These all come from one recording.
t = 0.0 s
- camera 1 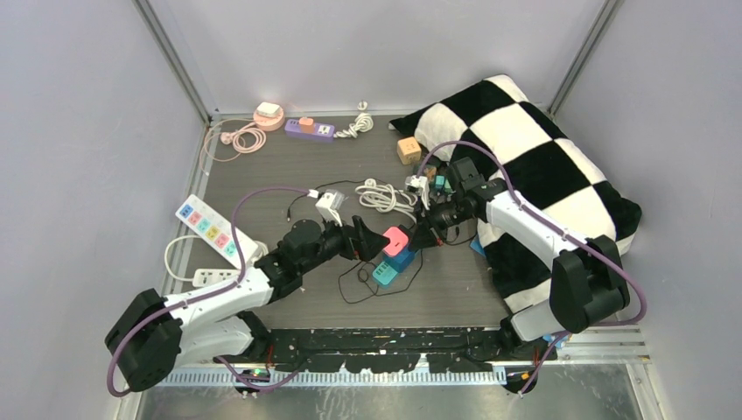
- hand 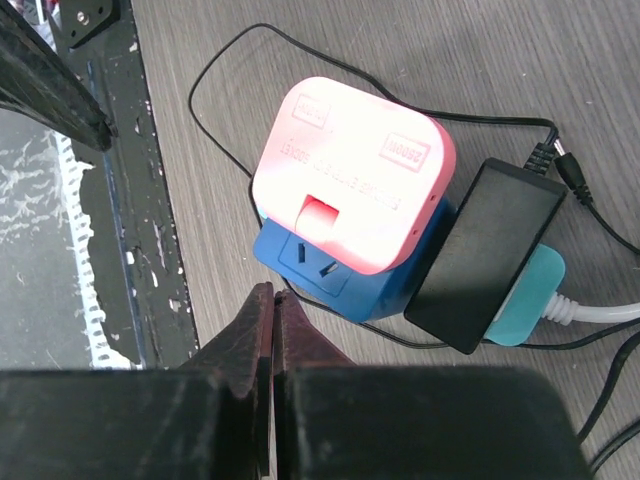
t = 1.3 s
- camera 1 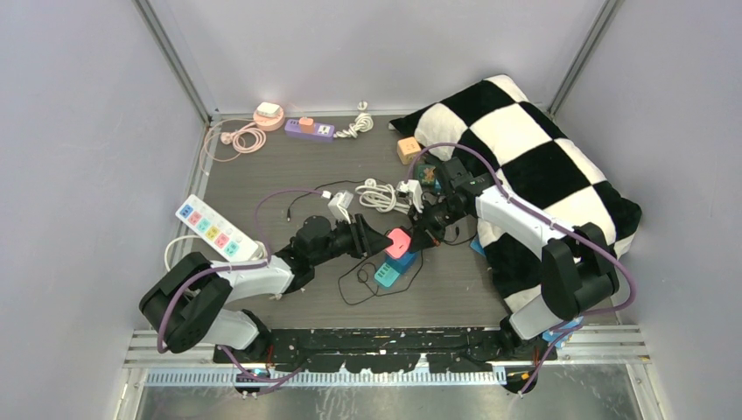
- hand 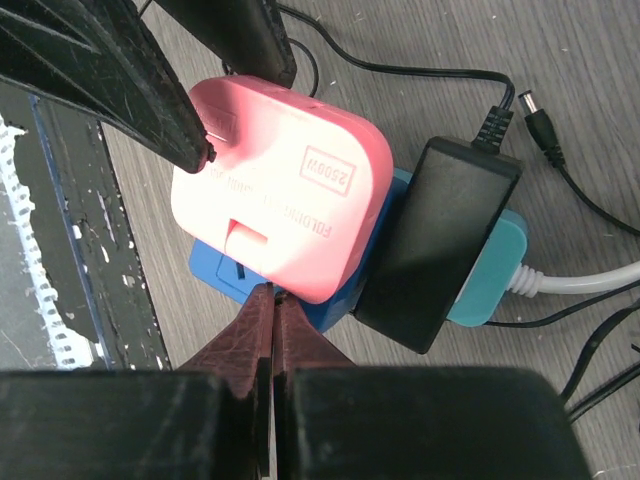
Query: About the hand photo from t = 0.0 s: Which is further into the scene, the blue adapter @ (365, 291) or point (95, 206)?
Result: Point (95, 206).
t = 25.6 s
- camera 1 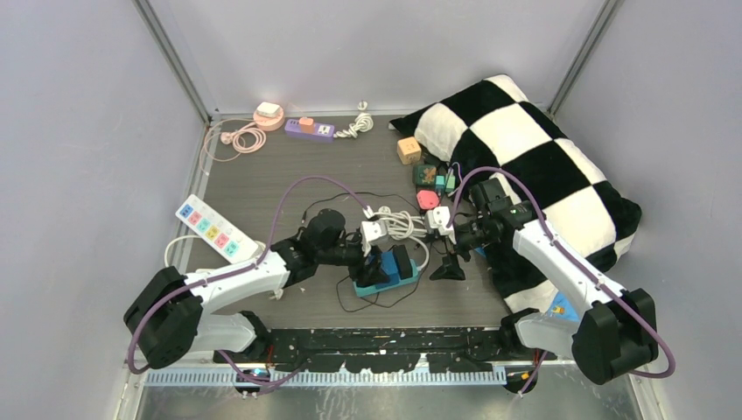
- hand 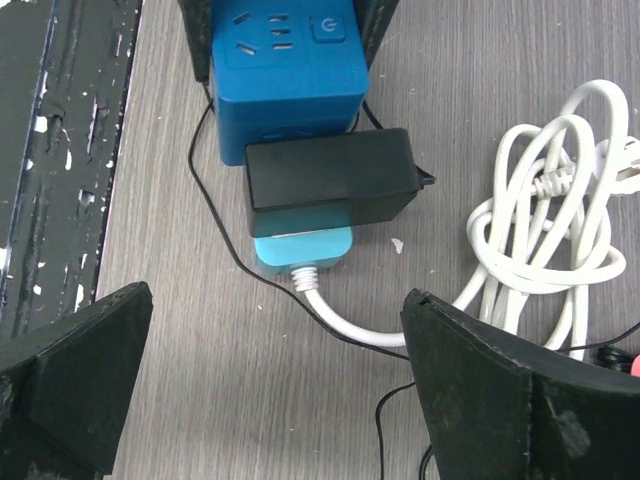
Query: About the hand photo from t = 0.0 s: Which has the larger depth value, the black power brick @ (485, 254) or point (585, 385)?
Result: Point (585, 385).
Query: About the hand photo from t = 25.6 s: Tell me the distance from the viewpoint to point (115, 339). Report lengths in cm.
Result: 11.5 cm.
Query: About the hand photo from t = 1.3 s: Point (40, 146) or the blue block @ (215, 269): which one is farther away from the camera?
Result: Point (40, 146).
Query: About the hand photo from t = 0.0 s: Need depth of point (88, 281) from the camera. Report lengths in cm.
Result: 37.3 cm.
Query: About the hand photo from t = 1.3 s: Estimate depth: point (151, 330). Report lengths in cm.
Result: 30.4 cm.
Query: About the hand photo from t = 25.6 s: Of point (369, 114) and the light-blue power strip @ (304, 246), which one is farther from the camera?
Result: Point (369, 114).
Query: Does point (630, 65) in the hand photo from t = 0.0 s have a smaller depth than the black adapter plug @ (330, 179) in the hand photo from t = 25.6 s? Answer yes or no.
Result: No.
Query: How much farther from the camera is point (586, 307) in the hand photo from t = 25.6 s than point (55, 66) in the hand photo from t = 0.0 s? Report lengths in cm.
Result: 17.4 cm.
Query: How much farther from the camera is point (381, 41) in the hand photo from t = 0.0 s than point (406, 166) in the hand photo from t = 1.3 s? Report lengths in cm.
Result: 4.0 cm.
